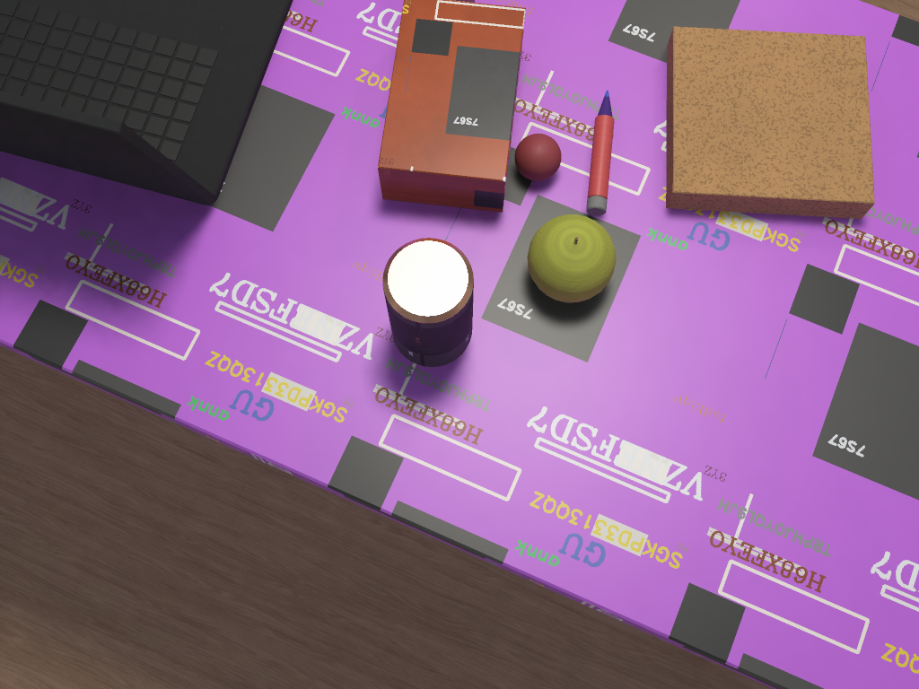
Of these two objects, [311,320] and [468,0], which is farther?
[468,0]

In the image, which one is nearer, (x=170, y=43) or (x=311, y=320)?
(x=311, y=320)

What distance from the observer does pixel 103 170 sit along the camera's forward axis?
2.936 ft

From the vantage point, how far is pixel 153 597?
1762mm

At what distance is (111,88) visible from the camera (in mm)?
954

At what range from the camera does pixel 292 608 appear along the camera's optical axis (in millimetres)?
1756

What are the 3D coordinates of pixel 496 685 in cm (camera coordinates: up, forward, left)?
(-54.0, 172.1, -5.9)

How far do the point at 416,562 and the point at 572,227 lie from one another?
40.75 inches

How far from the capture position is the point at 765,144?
91.4 centimetres

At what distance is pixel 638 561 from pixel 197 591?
110.3 centimetres

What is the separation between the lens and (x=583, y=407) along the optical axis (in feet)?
2.891

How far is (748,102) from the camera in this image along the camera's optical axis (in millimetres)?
926

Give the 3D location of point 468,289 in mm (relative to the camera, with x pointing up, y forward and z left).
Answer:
(40, 783, -6)

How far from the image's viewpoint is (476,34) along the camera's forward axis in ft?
2.995

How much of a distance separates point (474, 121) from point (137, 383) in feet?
1.142

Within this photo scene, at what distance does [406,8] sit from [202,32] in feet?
0.630

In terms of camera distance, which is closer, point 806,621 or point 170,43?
point 806,621
